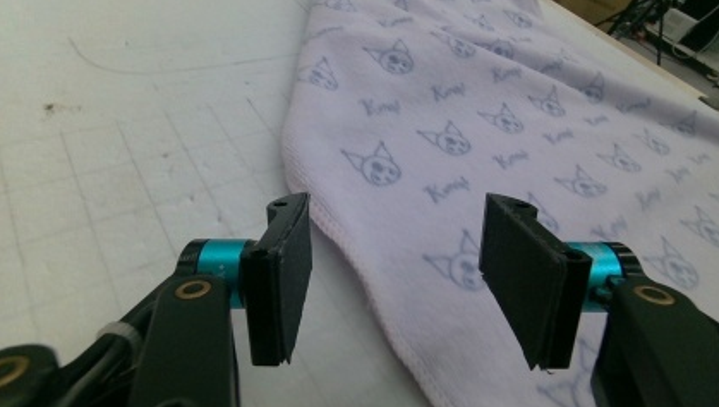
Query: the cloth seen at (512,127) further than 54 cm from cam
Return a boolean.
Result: false
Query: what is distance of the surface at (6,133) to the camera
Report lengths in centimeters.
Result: That's 14.2 cm.
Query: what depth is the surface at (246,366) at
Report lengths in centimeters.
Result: The depth is 11.1 cm.
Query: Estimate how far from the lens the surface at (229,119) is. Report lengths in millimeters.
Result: 177 mm, roughly.
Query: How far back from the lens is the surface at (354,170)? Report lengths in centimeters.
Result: It's roughly 17.3 cm from the lens.
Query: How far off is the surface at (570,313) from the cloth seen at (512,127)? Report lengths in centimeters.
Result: About 19.0 cm, straight-line.
